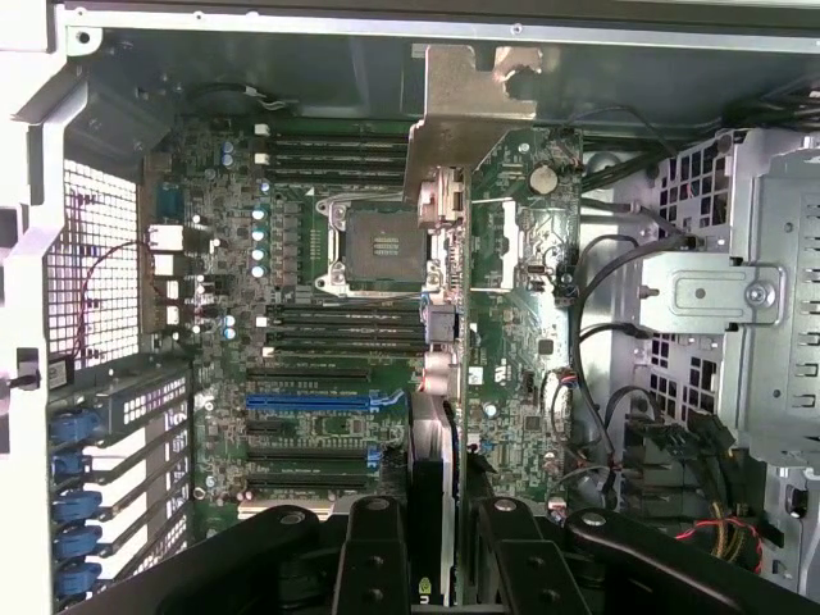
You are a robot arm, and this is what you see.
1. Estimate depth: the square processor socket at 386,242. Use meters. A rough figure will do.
0.37 m
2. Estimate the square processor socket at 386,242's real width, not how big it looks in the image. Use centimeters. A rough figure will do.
6 cm
